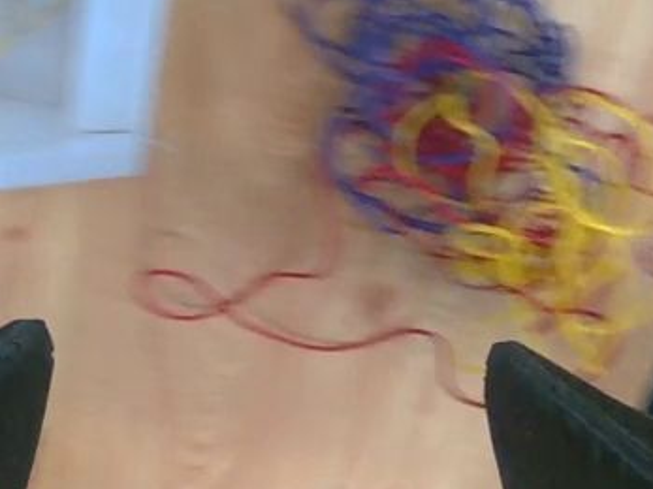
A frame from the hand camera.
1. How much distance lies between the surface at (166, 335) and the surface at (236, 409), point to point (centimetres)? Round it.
4 cm
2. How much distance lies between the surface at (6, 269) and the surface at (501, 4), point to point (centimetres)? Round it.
21 cm
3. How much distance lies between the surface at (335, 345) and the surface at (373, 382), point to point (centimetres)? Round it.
2 cm
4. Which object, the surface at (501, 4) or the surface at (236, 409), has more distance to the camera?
the surface at (236, 409)
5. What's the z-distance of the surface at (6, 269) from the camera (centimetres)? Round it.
31 cm
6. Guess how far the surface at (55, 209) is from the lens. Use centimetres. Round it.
30 cm
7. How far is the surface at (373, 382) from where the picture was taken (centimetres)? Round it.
33 cm
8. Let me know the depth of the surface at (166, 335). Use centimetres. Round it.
32 cm
